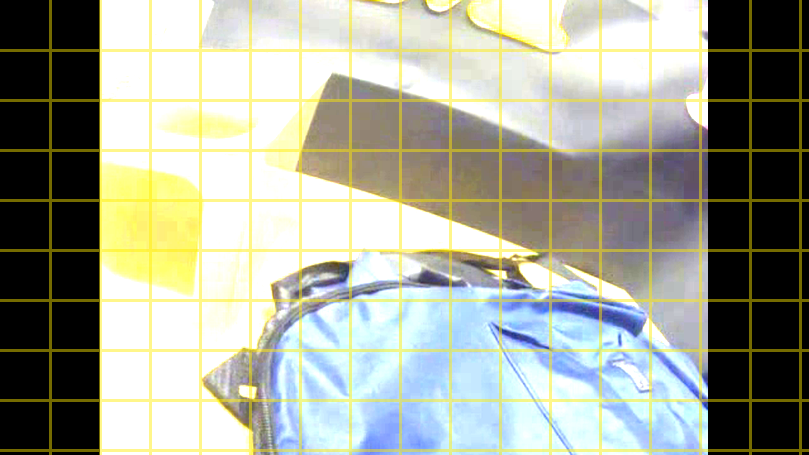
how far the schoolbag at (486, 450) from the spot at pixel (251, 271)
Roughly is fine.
About 0.21 m
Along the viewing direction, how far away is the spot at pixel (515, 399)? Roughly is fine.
About 0.23 m
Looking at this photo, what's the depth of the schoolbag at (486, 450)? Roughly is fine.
About 0.18 m
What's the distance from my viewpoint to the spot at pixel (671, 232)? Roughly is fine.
About 0.64 m
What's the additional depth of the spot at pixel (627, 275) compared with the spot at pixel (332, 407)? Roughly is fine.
About 0.51 m
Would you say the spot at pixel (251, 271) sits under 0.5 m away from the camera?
Yes
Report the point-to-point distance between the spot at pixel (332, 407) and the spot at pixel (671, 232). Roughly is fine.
About 0.69 m
